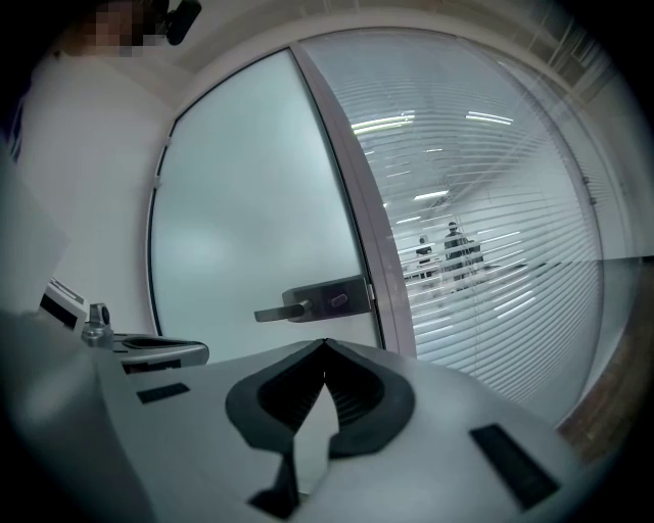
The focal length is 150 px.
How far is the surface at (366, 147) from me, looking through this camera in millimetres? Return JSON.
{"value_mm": 287}
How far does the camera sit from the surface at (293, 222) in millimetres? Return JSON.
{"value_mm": 326}
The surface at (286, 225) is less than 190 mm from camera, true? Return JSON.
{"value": false}
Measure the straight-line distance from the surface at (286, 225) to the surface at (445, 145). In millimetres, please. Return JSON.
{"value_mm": 416}
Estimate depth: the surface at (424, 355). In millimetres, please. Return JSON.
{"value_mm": 256}
